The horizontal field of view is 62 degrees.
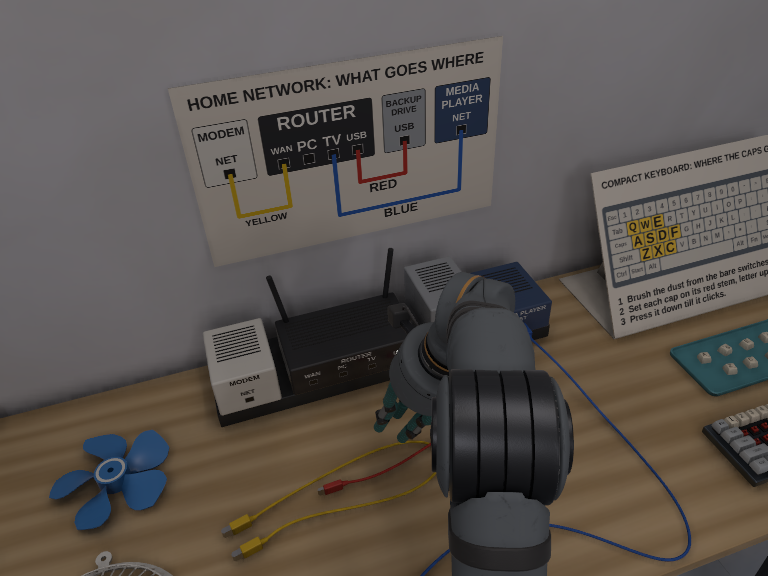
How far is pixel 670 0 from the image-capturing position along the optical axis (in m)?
1.03

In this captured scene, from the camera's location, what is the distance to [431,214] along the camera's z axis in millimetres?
1122

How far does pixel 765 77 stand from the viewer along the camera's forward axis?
118.9 cm

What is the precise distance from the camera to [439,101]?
3.270 ft

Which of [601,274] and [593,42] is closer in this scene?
[593,42]

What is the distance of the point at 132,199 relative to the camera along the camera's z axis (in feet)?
3.06

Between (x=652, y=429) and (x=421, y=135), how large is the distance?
59.1 cm

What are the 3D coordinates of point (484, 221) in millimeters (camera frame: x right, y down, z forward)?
(186, -123, 1174)

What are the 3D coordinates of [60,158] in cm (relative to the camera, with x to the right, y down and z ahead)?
(-44.2, -17.7, 86.5)

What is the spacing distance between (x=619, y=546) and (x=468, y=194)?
0.60m

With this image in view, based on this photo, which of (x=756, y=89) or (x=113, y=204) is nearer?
(x=113, y=204)

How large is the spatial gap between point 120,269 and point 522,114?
0.70 metres

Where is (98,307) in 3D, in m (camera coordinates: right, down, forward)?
(-0.459, 0.031, 1.019)

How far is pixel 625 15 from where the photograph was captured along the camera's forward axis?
1017mm

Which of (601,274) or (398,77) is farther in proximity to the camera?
(601,274)

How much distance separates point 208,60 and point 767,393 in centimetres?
100.6

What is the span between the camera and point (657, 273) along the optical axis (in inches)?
45.50

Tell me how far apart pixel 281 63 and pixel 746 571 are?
1613mm

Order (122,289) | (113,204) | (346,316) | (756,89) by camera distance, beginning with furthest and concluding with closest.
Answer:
(756,89), (346,316), (122,289), (113,204)

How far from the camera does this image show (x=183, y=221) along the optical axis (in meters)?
0.98

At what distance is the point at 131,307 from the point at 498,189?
0.66 metres

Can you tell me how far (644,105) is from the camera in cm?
113.6

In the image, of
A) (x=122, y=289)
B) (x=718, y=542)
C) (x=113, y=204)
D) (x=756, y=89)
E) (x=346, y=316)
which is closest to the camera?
(x=718, y=542)
